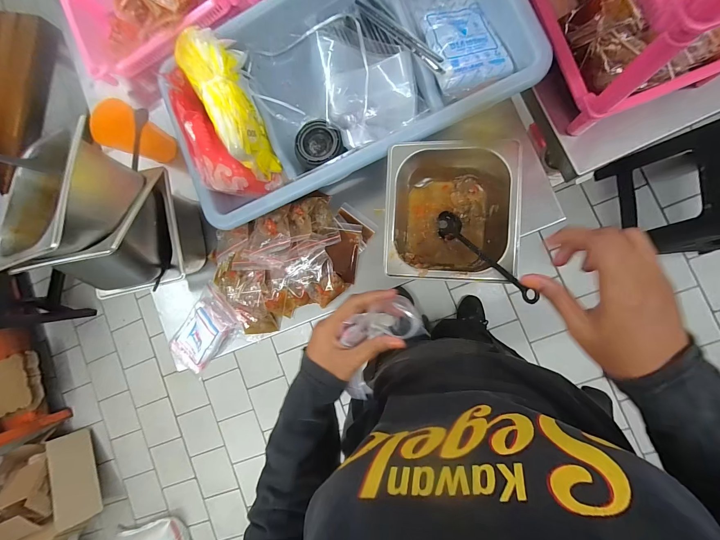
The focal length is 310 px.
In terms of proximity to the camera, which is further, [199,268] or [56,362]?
[56,362]

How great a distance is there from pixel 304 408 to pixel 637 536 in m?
0.252

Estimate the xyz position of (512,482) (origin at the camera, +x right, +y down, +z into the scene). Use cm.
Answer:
(9.6, 13.3, 19.6)

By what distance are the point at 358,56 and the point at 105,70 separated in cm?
45.9

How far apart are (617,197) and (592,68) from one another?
94.4 cm

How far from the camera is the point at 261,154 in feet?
1.540

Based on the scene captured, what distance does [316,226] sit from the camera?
0.510m

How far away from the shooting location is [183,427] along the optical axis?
149.2 centimetres

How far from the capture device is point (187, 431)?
150.0 centimetres

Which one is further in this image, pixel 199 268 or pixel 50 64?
pixel 50 64

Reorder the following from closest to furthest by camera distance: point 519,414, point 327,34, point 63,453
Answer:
point 519,414 < point 327,34 < point 63,453

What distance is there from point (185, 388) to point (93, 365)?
48.6 cm

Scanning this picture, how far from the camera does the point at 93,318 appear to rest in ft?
5.104

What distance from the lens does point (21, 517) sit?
1.220 m

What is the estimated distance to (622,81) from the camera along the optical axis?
335 mm

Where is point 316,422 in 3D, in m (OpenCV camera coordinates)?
(-0.044, 0.155, 0.319)

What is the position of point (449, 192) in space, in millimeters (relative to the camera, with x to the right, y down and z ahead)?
(137, -119, 480)

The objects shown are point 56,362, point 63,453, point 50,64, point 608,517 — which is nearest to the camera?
point 608,517

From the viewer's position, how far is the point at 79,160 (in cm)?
39.0

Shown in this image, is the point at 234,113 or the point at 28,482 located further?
the point at 28,482

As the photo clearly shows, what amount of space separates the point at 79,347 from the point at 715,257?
2.726 m

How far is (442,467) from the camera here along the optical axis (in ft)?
0.708

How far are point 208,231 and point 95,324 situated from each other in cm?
149.2
